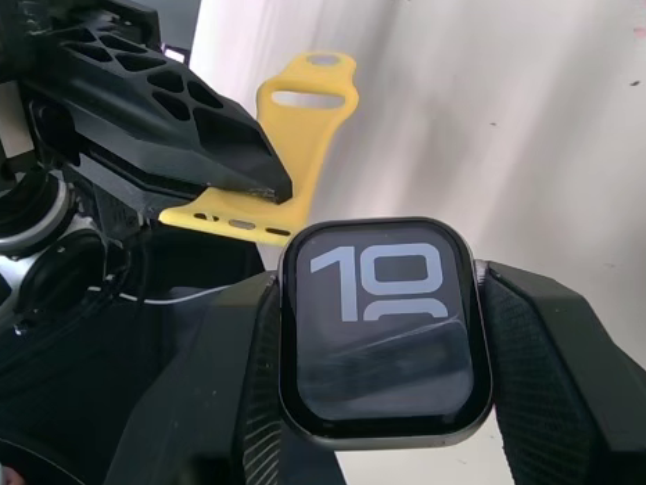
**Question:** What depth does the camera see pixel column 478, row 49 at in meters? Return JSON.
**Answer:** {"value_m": 0.169}

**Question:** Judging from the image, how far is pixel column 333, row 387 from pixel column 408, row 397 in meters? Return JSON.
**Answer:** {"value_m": 0.012}

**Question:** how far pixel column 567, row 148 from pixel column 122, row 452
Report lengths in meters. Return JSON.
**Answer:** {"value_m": 0.120}

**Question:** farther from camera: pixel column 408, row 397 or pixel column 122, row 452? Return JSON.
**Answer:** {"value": "pixel column 408, row 397"}

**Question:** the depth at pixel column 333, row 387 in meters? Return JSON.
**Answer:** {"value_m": 0.088}

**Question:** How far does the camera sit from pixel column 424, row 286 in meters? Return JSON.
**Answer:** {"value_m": 0.095}

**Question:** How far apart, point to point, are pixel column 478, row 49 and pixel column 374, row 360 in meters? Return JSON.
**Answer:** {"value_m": 0.120}

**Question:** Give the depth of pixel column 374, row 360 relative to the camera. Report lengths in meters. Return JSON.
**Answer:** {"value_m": 0.089}

